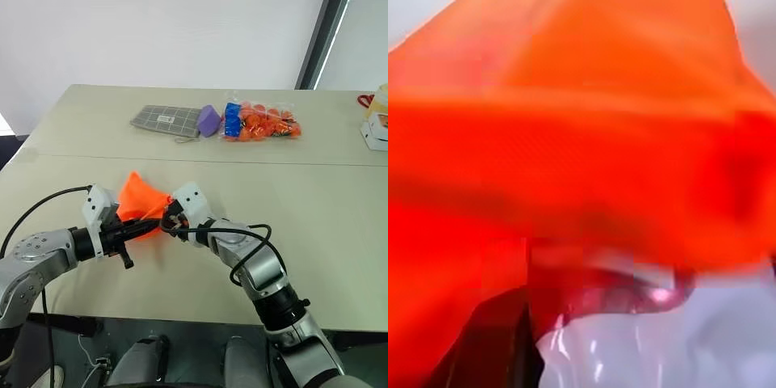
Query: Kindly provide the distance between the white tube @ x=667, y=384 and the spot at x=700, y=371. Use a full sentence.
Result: The spot at x=700, y=371 lies at a distance from the white tube @ x=667, y=384 of about 4 millimeters.
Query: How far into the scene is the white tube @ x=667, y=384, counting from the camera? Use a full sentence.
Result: The estimated depth of the white tube @ x=667, y=384 from the camera is 62 millimeters.
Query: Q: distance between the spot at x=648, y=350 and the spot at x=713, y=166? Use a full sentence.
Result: The spot at x=713, y=166 lies at a distance from the spot at x=648, y=350 of about 23 millimeters.
